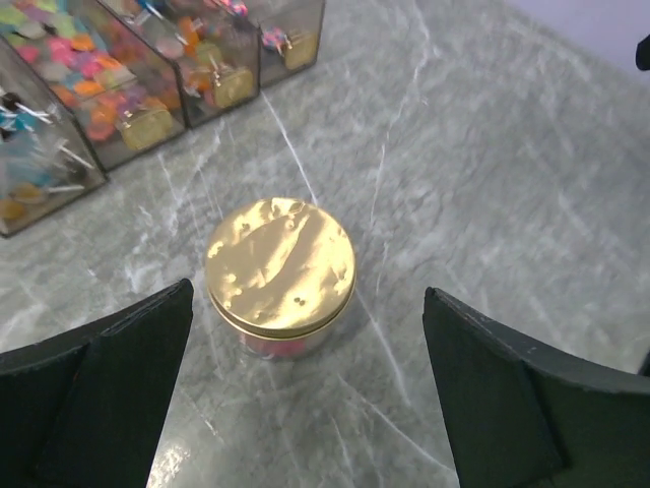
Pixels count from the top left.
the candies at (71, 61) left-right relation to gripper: left
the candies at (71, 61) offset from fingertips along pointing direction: 0.269 meters
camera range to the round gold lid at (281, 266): 0.214 meters
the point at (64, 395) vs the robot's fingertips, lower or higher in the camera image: lower
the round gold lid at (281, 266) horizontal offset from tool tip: left by 0.017 meters
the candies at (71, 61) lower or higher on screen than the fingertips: higher
